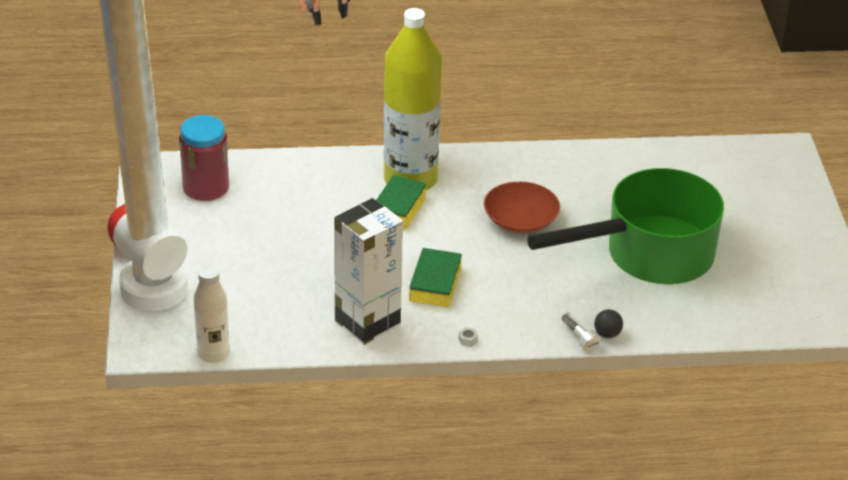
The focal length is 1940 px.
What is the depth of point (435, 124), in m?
3.043
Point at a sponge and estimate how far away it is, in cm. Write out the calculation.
Position in the image: (435, 277)
Edges: (414, 273), (456, 280)
Apparent size = √((456 - 414)² + (280 - 273)²) = 43 px
Real size ≈ 6.3 cm
Depth = focal length · real size / apparent size = 1940 · 6.3 / 43 = 284.2 cm
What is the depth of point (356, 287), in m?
2.770
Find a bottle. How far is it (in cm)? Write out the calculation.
Position in the image: (211, 316)
Edges: (194, 314), (227, 312)
Apparent size = √((227 - 194)² + (314 - 312)²) = 33 px
Real size ≈ 4.6 cm
Depth = focal length · real size / apparent size = 1940 · 4.6 / 33 = 270.4 cm
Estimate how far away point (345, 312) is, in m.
2.827
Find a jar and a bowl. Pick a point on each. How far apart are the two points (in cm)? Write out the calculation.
Jar: pixel (204, 158), depth ≈ 301.7 cm
Bowl: pixel (521, 206), depth ≈ 307.9 cm
Offset across the image ≈ 50.1 cm
Depth offset = 307.9 - 301.7 = 6.2 cm
Straight-line distance = √(offset across the image² + depth offset²) = √(50.1² + 6.2²) = 50.5 cm
